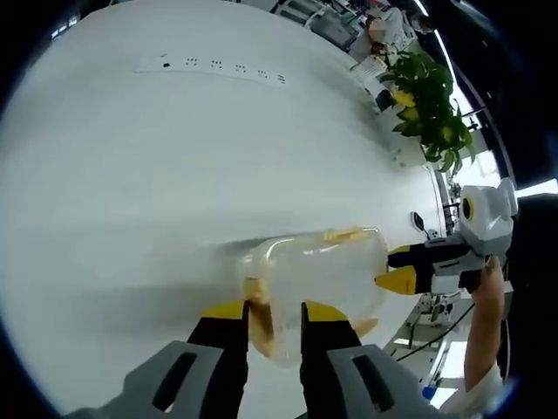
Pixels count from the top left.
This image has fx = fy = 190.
<question>What is the depth value of the container at pixel (319, 278) (cm)?</question>
<answer>21.4 cm</answer>
